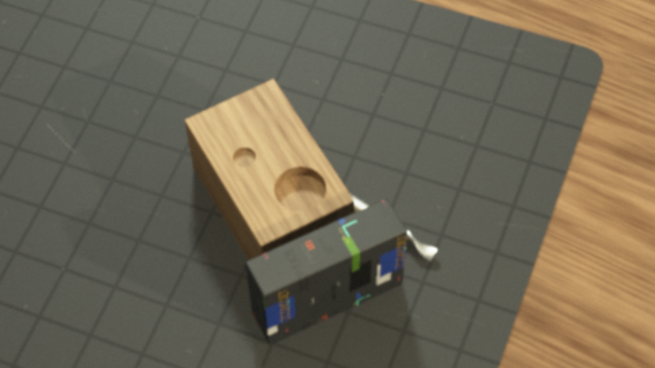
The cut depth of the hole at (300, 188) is 0.5 in.
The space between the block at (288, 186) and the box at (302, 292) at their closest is 0.5 in.
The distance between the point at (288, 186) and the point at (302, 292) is 3.5 in.
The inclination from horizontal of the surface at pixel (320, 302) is 90°.
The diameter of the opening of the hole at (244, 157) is 0.7 in.
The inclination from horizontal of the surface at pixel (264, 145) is 0°.
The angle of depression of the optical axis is 59°.
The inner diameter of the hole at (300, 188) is 1.4 in.
